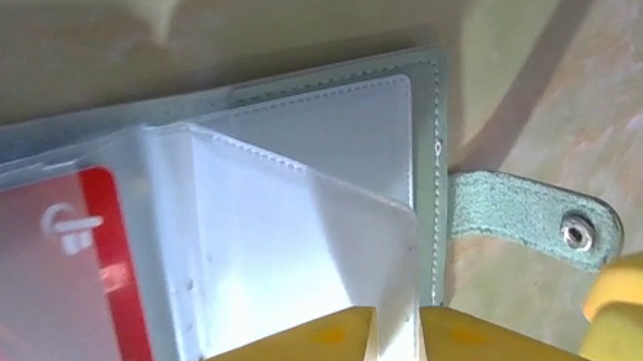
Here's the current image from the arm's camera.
Query: To grab the red card at 37,345, should the operator jog the gripper to the left or right, as seen in the camera image?
Result: left
Query: Which way should the wrist camera pan, right or left, to bring the red card at 37,345 to the middle of the image?
Result: left
